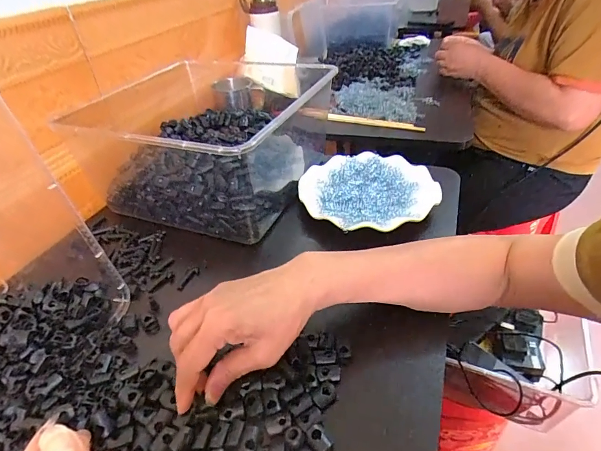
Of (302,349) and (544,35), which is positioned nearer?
(302,349)

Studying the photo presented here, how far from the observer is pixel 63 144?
49.4 centimetres

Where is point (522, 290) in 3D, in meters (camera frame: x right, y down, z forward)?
(0.206, 0.060, 0.346)

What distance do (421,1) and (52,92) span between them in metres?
1.51

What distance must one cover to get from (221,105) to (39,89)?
0.36m

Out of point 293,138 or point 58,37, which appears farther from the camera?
point 293,138

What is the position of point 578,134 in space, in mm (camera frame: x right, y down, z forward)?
(569, -187, 767)

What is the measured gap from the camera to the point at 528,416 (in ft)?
2.08

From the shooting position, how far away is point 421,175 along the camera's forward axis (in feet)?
1.75

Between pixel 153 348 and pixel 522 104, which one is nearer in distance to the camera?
pixel 153 348

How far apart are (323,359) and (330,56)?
100.5cm

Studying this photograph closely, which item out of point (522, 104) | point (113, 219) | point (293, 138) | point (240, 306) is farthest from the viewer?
point (522, 104)

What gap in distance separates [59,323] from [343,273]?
0.912 ft

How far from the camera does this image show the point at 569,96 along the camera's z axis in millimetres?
661

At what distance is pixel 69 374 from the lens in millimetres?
330

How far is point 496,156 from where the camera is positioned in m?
0.88

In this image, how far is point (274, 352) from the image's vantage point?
11.72 inches

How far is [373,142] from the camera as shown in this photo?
73.4 cm

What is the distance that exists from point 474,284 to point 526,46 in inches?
27.38

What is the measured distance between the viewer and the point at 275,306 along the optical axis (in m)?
0.29

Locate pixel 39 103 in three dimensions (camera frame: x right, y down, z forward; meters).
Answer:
(-0.327, -0.153, 0.468)

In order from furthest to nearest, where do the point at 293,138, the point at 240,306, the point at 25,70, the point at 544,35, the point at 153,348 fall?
the point at 544,35 → the point at 293,138 → the point at 25,70 → the point at 153,348 → the point at 240,306

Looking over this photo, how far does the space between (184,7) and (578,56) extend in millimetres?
820
